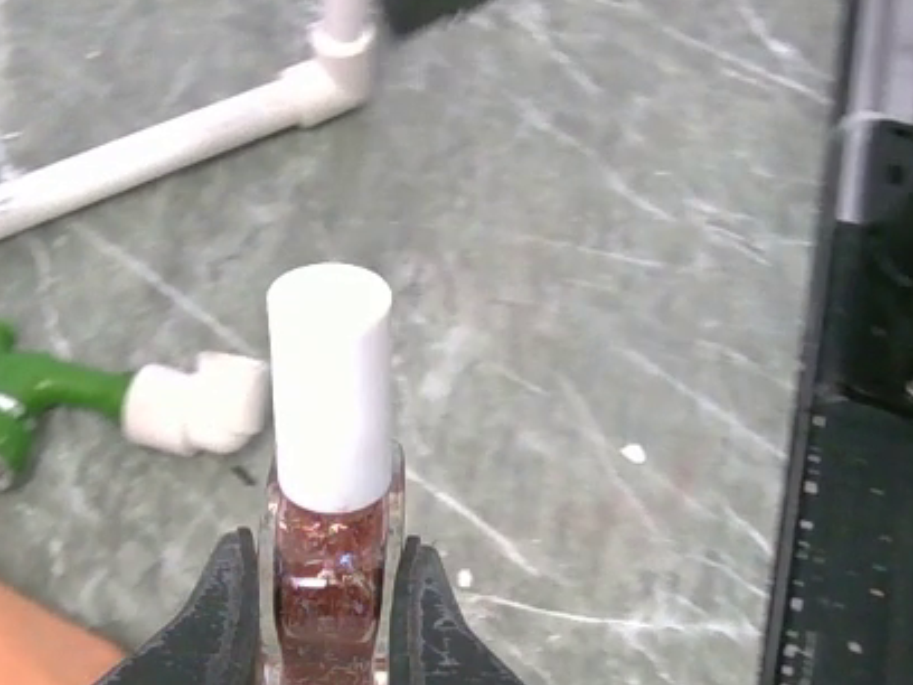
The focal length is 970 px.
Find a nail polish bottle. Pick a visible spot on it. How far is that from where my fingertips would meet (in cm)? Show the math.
Where the fingertips would meet: at (347, 563), depth ≈ 14.9 cm
Nail polish bottle: at (332, 515), depth ≈ 12.8 cm
Forward = object depth - fingertip depth = 12.8 - 14.9 = -2.1 cm
Right of the fingertips ≈ -0.1 cm
Down from the fingertips ≈ -0.9 cm
Distance = sqrt(forward^2 + right^2 + down^2) = sqrt((-2.1)^2 + (-0.1)^2 + (-0.9)^2) = 2.3 cm
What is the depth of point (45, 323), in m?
0.485
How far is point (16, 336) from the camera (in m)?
0.480
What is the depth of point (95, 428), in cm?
46.0
